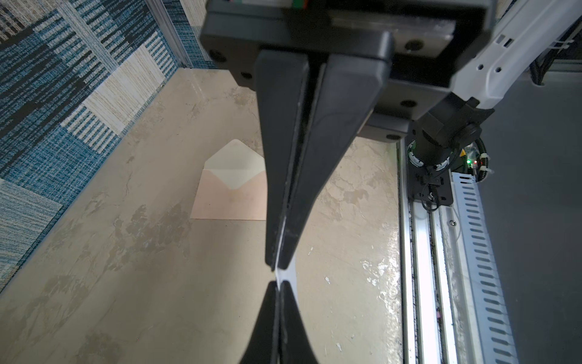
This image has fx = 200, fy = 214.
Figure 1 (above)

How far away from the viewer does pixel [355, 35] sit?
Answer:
roughly 0.067m
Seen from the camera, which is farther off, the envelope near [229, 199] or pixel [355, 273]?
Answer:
the envelope near [229, 199]
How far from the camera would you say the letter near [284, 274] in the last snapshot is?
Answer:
roughly 0.091m
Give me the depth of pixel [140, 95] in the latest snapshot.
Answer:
roughly 0.644m
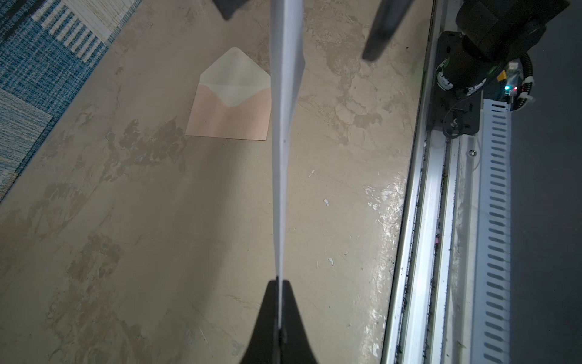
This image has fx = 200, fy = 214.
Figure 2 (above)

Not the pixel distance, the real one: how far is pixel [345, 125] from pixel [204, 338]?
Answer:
roughly 0.375m
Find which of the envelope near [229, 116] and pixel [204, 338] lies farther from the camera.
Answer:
the envelope near [229, 116]
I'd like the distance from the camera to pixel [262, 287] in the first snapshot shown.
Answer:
roughly 0.340m
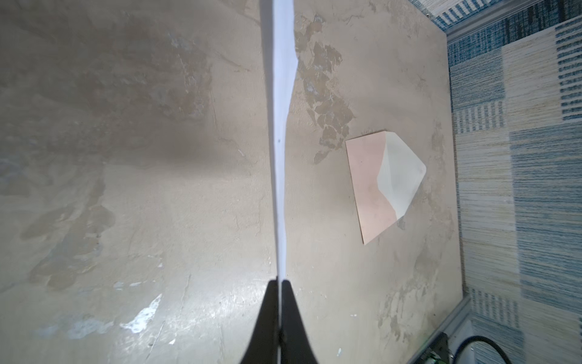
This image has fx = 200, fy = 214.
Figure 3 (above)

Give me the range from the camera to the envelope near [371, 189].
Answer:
roughly 0.352m
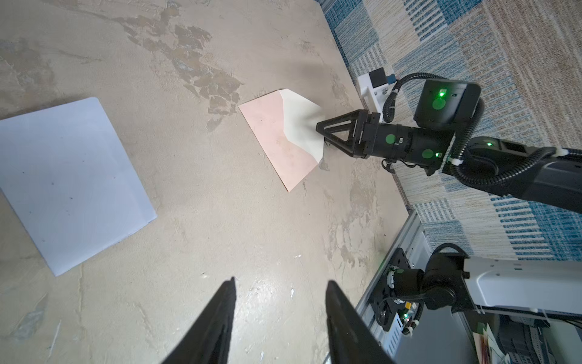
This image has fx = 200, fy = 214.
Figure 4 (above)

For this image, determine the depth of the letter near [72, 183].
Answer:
roughly 0.184m
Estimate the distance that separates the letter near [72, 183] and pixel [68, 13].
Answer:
roughly 0.190m
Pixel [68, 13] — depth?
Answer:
roughly 0.229m
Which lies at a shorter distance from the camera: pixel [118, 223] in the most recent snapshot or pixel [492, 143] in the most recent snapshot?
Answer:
pixel [118, 223] in the most recent snapshot
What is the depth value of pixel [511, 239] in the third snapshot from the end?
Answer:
roughly 0.273m
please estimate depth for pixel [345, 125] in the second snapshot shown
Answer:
roughly 0.358m
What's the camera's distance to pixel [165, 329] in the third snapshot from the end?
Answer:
roughly 0.292m
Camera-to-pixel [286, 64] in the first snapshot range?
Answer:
roughly 0.071m
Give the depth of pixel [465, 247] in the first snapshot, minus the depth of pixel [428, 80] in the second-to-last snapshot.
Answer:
-0.177m
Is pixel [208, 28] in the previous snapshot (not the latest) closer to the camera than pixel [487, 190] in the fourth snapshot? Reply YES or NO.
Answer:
YES
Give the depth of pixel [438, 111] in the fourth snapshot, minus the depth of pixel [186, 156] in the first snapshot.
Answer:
-0.212m
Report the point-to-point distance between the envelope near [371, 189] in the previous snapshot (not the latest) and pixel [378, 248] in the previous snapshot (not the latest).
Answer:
roughly 0.100m
